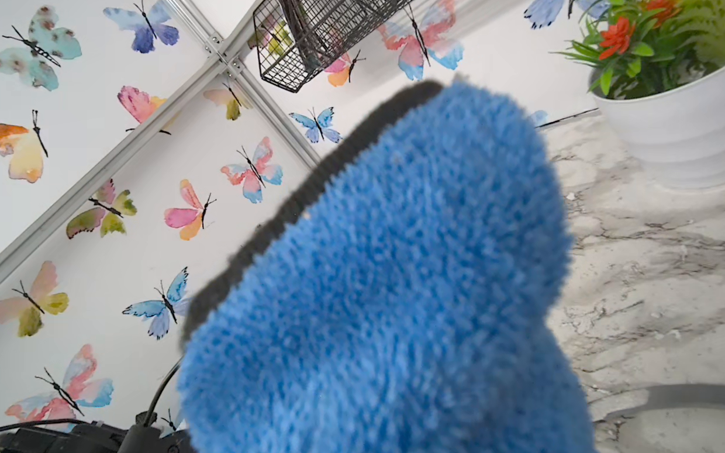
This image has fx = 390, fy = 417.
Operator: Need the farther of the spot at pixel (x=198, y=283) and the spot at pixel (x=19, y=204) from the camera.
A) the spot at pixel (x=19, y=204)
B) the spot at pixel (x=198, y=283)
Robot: B)
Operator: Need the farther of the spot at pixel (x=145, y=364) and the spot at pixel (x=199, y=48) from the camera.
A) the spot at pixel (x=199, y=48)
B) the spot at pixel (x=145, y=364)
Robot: A)
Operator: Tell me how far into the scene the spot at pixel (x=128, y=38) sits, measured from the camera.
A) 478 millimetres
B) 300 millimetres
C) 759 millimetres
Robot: C)
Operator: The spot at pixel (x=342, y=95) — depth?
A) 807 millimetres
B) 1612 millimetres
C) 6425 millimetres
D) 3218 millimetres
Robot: A)
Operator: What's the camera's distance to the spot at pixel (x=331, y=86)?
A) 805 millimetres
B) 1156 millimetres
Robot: A)
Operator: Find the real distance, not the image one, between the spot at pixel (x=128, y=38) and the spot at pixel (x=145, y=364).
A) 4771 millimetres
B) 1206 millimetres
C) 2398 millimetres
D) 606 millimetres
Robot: D)
